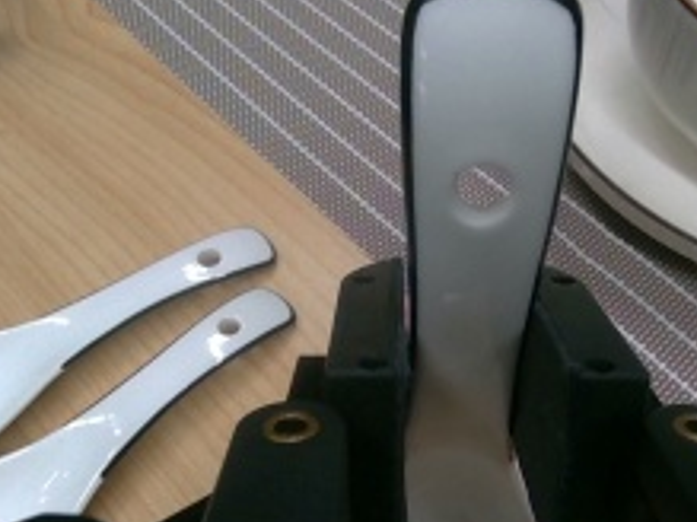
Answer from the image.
Operator: Compute the depth of pixel (288, 42) in camera coordinates. Give it in inches. No need to be exact.
Robot: Roughly 11 in
Operator: Pixel (650, 1) nearer to the lens than pixel (498, 157)?
Robot: No
Operator: Identify whichever of pixel (634, 380) and pixel (125, 189) lies farther from the camera.
Robot: Pixel (125, 189)
